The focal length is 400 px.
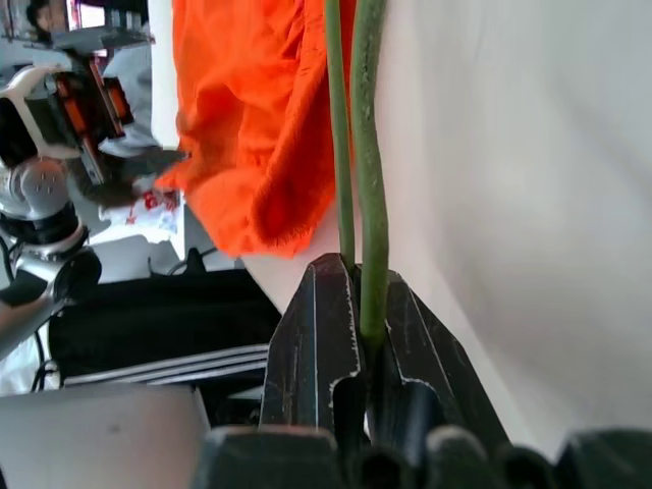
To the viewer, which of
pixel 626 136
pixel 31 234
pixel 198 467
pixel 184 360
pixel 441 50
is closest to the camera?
pixel 198 467

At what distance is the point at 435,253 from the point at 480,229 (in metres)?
0.019

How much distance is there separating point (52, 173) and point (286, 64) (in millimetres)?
258

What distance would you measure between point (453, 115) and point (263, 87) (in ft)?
0.350

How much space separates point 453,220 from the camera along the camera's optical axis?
0.381 feet

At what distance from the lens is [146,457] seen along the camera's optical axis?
0.247 m

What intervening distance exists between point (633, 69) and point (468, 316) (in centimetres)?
6.8

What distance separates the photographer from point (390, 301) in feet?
0.232

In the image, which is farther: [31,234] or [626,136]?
[31,234]

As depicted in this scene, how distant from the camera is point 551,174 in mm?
90

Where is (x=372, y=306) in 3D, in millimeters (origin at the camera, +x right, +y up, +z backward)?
(8, -10, -66)

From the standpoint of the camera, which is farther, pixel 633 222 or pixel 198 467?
pixel 633 222

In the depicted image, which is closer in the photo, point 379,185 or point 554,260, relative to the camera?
point 379,185

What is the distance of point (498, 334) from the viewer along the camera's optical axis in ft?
0.345

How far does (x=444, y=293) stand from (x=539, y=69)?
64 mm

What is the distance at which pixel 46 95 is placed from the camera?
0.253 meters

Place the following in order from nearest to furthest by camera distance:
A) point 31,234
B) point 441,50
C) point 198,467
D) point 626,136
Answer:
1. point 198,467
2. point 626,136
3. point 441,50
4. point 31,234

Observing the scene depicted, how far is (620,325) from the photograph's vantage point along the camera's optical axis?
0.262 ft

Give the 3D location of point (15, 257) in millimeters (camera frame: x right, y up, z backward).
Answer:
(-303, -13, -395)

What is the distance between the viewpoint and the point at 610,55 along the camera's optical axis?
78mm

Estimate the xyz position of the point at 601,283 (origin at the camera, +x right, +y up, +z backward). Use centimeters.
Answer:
(5.8, -0.8, -8.3)

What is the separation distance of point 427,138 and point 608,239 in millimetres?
59

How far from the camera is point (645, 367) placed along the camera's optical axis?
77mm
